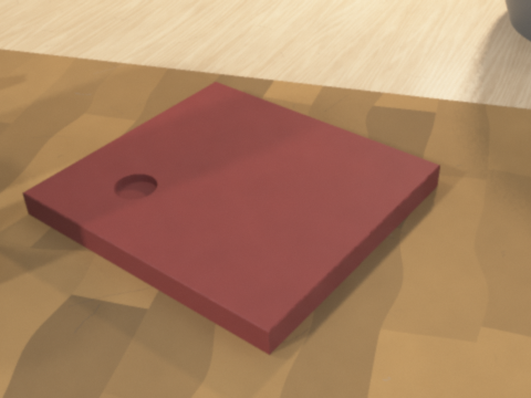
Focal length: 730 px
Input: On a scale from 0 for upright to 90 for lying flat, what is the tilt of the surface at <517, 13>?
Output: approx. 21 deg
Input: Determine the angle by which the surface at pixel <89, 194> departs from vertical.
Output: approx. 90 deg
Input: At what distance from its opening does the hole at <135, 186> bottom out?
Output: approx. 0.5 cm
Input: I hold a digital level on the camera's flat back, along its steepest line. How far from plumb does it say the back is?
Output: approx. 37 deg
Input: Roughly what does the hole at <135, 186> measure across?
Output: approx. 2.1 cm
